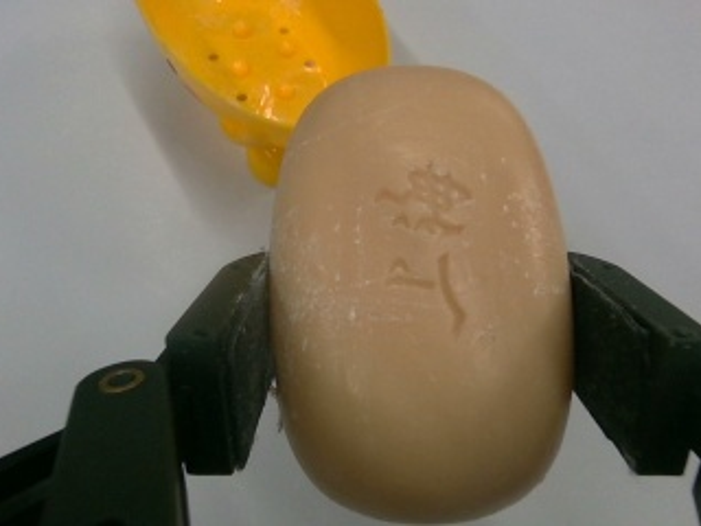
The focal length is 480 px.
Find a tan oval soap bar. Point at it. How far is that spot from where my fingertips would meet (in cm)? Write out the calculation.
Where the fingertips would meet: pixel (415, 290), depth ≈ 11.2 cm
Tan oval soap bar: pixel (421, 316), depth ≈ 7.9 cm
Ahead = object depth − fingertip depth = 7.9 − 11.2 = -3.3 cm
Right of the fingertips ≈ -0.2 cm
Down from the fingertips ≈ 0.2 cm
Total distance = √(ahead² + right² + down²) = √((-3.3)² + (-0.2)² + 0.2²) = 3.3 cm
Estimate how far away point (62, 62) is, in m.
0.213
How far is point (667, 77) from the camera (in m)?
0.236
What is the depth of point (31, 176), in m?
0.190
